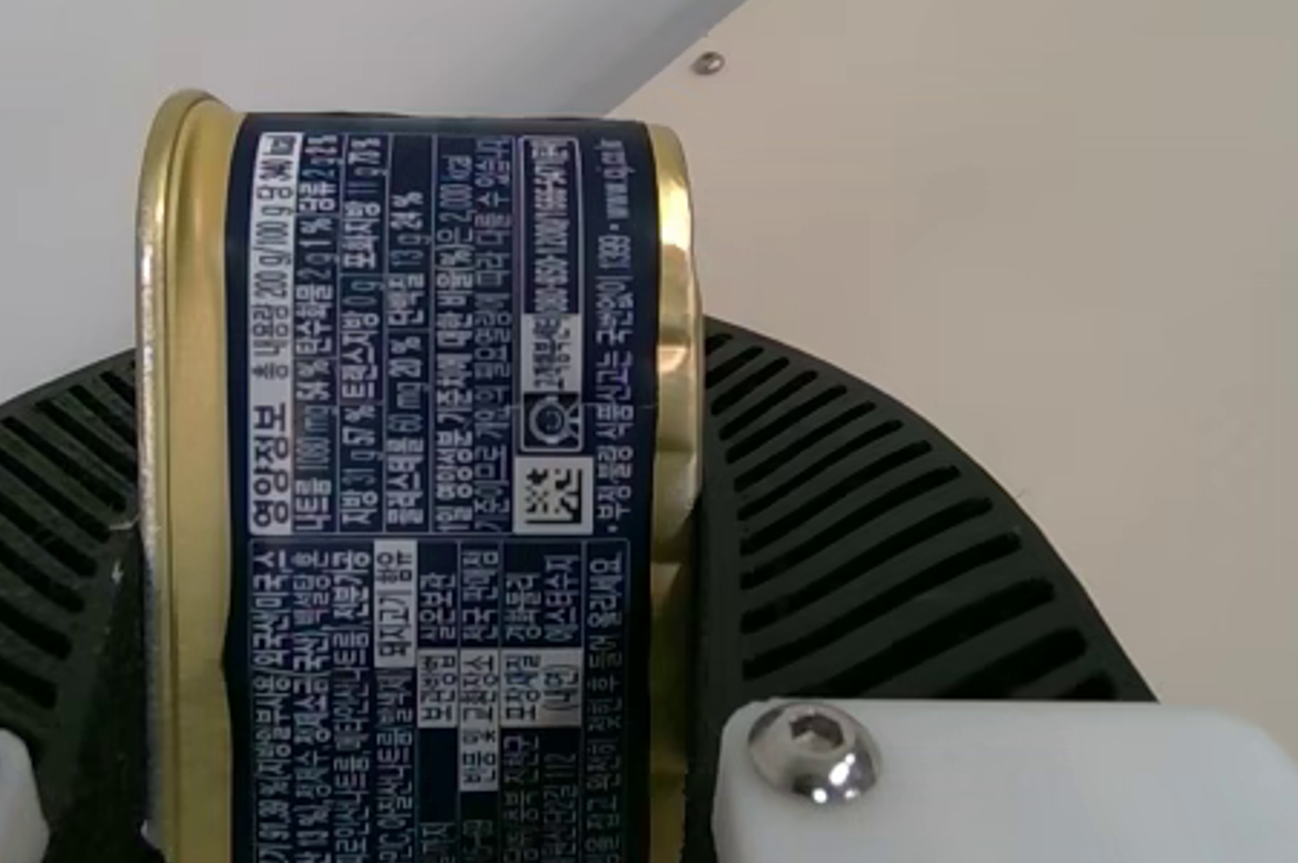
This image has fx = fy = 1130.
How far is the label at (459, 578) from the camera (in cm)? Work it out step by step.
Actual span ≈ 3.6 cm
Endpoints: (235, 577), (646, 580)
Apparent span = sqrt((646 - 235)^2 + (580 - 577)^2) = 411 px
Distance from the camera = focal length * actual span / apparent span = 1130 * 3.6 / 411 = 9.9 cm
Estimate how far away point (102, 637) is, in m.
0.09
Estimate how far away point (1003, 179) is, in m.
0.42
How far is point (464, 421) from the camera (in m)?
0.10
